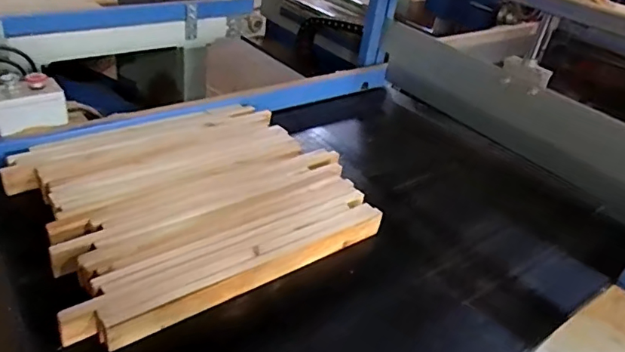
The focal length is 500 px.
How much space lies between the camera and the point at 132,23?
1.75 meters

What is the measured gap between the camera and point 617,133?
3.542ft

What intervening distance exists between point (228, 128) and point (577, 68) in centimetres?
160.3

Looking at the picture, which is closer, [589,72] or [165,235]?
[165,235]

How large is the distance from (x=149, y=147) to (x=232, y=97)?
0.33 metres

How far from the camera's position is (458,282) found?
2.883 ft

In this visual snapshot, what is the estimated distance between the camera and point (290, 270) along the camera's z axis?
822 mm

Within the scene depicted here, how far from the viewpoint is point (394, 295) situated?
2.720 ft

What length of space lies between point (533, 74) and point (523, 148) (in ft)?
0.56

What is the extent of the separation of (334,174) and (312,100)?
386mm

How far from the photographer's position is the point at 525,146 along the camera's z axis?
1.19 meters

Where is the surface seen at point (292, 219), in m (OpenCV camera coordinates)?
(-0.034, 0.075, 0.870)

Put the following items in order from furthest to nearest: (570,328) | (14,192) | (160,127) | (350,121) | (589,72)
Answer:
(589,72) > (350,121) > (160,127) > (14,192) > (570,328)

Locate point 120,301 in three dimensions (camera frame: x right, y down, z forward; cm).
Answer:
(-25.9, 16.9, 66.6)

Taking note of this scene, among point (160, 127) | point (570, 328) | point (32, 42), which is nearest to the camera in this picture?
point (570, 328)

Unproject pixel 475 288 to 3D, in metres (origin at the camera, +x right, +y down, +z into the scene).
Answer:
(0.277, 0.192, 0.872)

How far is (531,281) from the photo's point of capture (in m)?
0.90

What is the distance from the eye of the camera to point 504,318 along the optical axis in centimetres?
81.1

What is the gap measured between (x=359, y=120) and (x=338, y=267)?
548 mm

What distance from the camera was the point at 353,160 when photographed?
1169 mm

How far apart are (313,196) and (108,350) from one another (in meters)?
0.44

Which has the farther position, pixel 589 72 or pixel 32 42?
pixel 589 72
